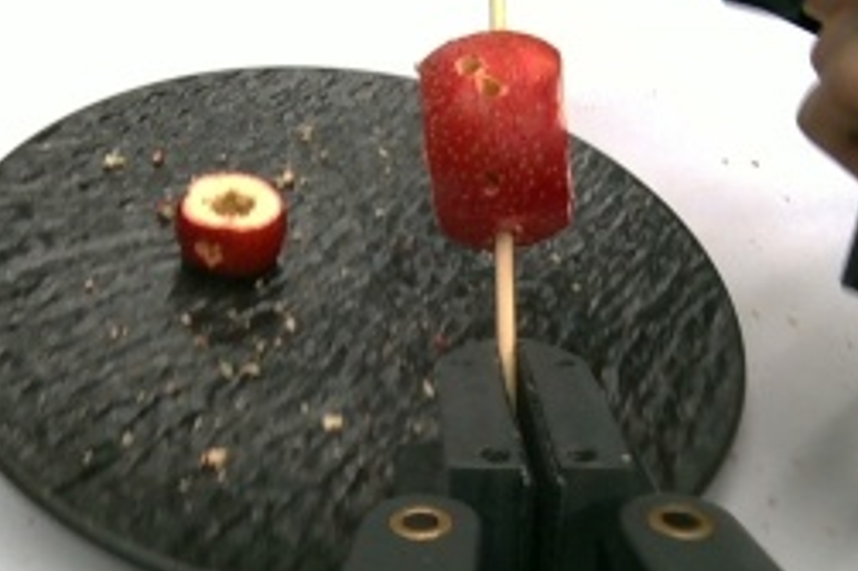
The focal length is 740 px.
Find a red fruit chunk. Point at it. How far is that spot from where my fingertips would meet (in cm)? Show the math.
Where the fingertips would meet: at (494, 412), depth ≈ 11.4 cm
Red fruit chunk: at (497, 148), depth ≈ 8.5 cm
Forward = object depth - fingertip depth = 8.5 - 11.4 = -2.9 cm
Right of the fingertips ≈ -0.2 cm
Down from the fingertips ≈ -3.2 cm
Straight-line distance = √(forward² + right² + down²) = √((-2.9)² + (-0.2)² + (-3.2)²) = 4.3 cm
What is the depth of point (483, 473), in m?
0.07
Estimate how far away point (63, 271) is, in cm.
18.7
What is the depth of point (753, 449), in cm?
20.6
